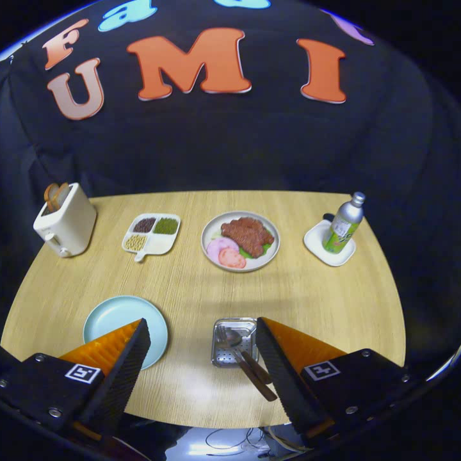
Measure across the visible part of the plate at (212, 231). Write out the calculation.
True span: about 19.9 cm
Opposite edges: (201, 241), (279, 241)
Span in the image = 279 - 201 = 78 px
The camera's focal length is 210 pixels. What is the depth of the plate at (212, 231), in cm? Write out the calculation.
Depth = focal length * true span / span in the image = 210 * 19.9 / 78 = 53.6 cm
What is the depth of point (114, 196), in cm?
78.5
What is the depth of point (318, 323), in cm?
35.2
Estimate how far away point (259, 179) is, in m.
0.736
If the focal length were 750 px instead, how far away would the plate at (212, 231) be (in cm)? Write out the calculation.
Depth = focal length * true span / span in the image = 750 * 19.9 / 78 = 191.3 cm
